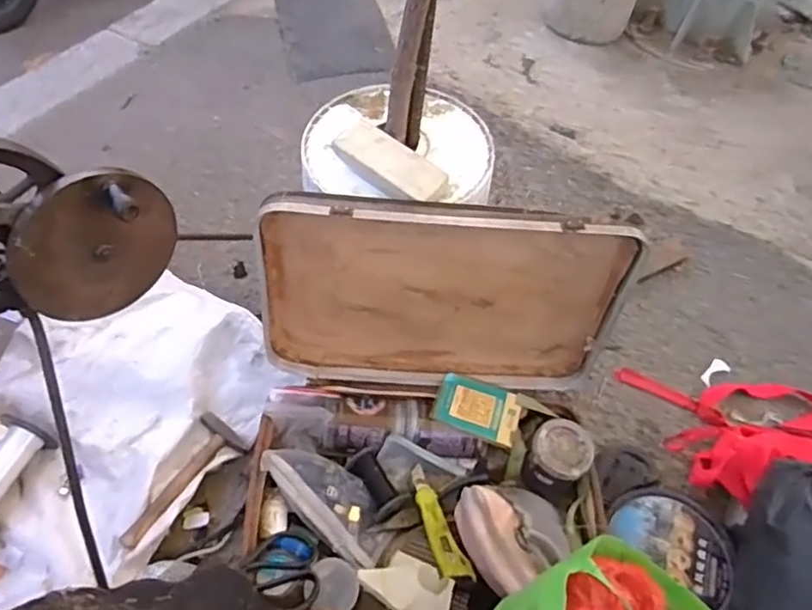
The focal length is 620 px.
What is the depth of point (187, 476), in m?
0.906
